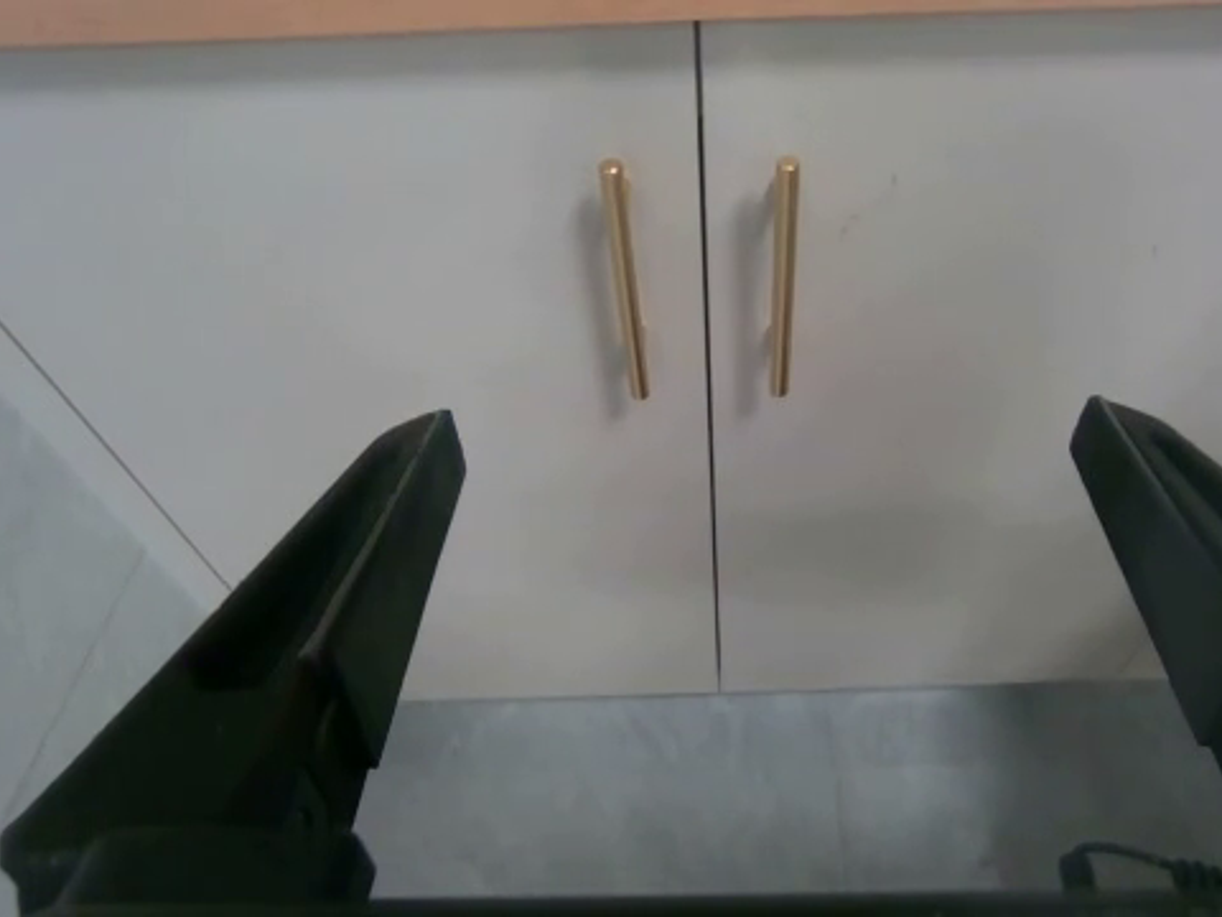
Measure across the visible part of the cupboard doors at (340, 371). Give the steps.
Actual span: about 37.0 cm
Edges: (56, 383), (697, 358)
Apparent span = sqrt((697 - 56)^2 + (383 - 358)^2) = 641 px
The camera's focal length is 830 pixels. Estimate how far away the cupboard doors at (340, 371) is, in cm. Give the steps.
Distance from the camera = focal length * actual span / apparent span = 830 * 37.0 / 641 = 47.9 cm
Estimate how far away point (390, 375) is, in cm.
47.4
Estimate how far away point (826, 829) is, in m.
0.82
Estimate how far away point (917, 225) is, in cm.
41.2
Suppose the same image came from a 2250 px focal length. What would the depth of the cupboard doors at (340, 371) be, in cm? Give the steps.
Distance from the camera = focal length * actual span / apparent span = 2250 * 37.0 / 641 = 129.9 cm
